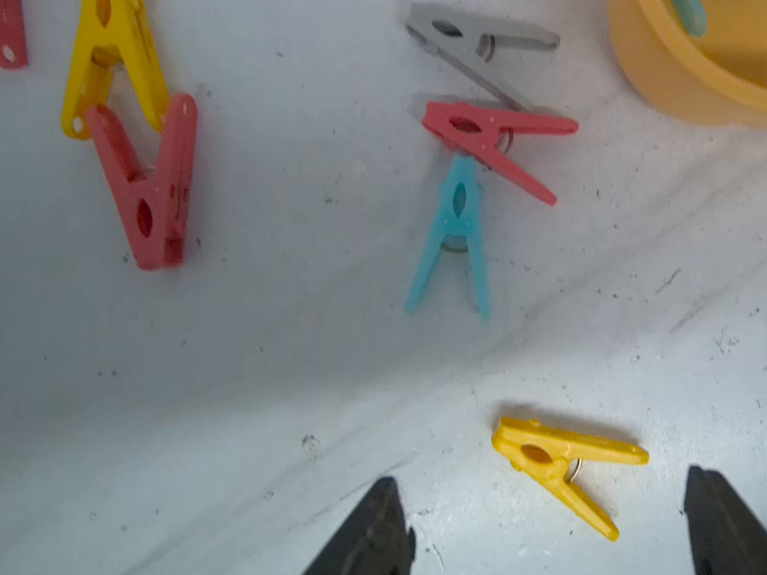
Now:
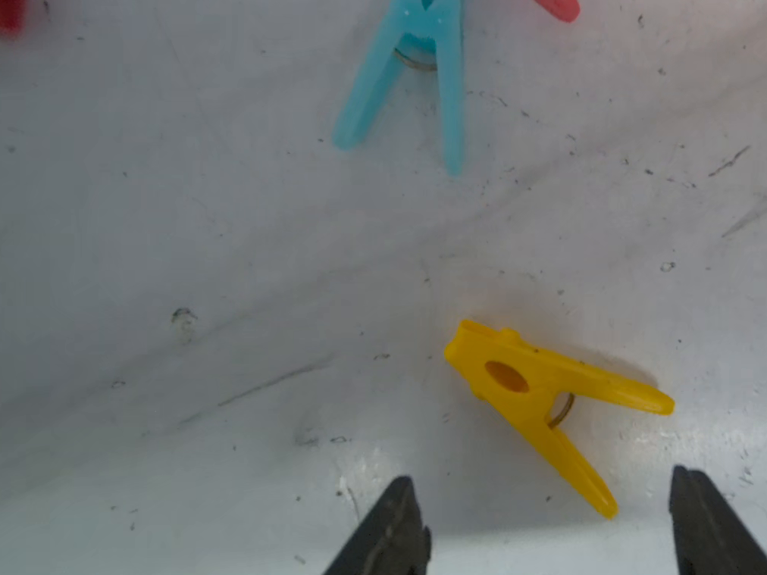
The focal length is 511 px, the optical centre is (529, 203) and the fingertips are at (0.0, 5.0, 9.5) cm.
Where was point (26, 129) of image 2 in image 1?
[192, 327]
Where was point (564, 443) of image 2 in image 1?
[577, 493]
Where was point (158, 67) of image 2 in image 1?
[276, 271]
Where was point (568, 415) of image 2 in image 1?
[578, 473]
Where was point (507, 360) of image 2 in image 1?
[533, 442]
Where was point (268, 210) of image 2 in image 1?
[360, 359]
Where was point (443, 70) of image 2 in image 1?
[472, 252]
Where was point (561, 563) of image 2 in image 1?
out of view
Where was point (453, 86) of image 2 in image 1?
[480, 264]
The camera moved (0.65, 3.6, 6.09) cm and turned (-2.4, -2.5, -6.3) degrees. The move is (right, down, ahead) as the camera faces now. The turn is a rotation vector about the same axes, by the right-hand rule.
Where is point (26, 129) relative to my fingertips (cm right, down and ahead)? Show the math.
Match in image 1: (192, 327)
Lens distortion: small
Without the rotation = (192, 327) rotated by (2.4, 2.5, 6.3) degrees = (216, 266)
Shift in x = 216 - 26 = 190 px
Pixels from centre = 216 - 529 = -313 px
Depth = (focal length * move right - pixels from centre * move ahead) / shift = (511 * 0.65 - (-313) * 6.09) / 190 = (332.15 - (-1906.17)) / 190 = 2238.32 / 190 = 11.8 cm
Right of the camera = (x - centre x) * depth / focal length = (26 - 529) * 11.8 / 511 = -11.6 cm
Down from the camera = (y - centre y) * depth / focal length = (129 - 203) * 11.8 / 511 = -1.7 cm
Offset = (right, down, depth) - fingertips = (-11.6, -1.7, 11.8) - (0.0, 5.0, 9.5) = (-11.6, -6.7, 2.3) cm
Between the fingers? no
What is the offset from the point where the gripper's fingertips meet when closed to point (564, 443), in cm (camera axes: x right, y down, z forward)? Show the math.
Match in image 1: (577, 493)
Lens distortion: small, but non-square pixels can throw off triangulation
Depth by eye ~ 12.3 cm
Right of the camera ~ 0.8 cm
Down from the camera ~ 5.4 cm
Offset = (right, down, depth) - fingertips = (0.8, 5.4, 12.3) - (0.0, 5.0, 9.5) = (0.8, 0.4, 2.8) cm
Between the fingers? no
